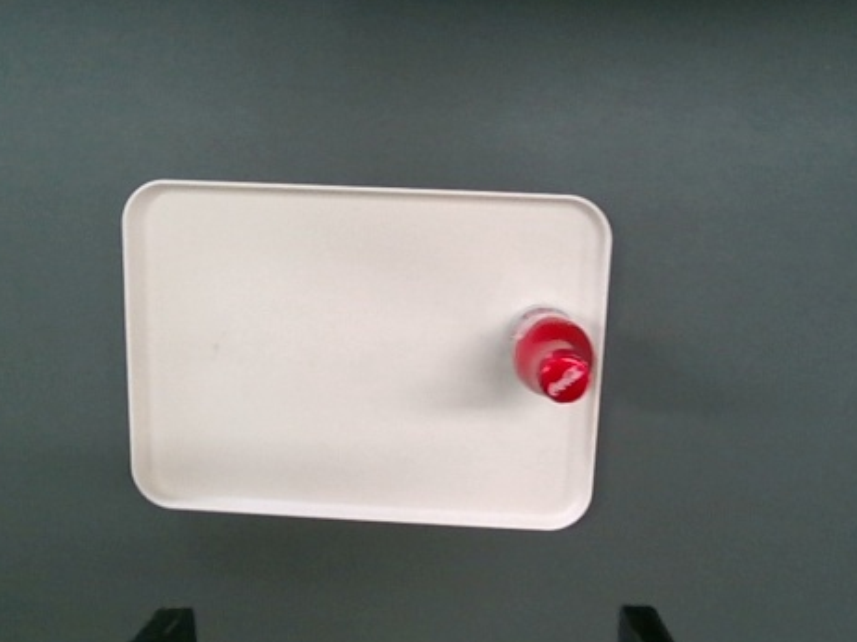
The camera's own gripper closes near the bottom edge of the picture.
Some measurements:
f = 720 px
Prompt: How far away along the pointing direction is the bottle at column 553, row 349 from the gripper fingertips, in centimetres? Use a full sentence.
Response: Looking down the gripper's axis, the fingertips are behind the bottle at column 553, row 349 by 29.3 centimetres.

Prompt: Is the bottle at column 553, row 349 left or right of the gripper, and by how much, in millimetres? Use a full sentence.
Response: Centering the tool tip on the bottle at column 553, row 349 calls for a sideways translation of 75 millimetres to the right.

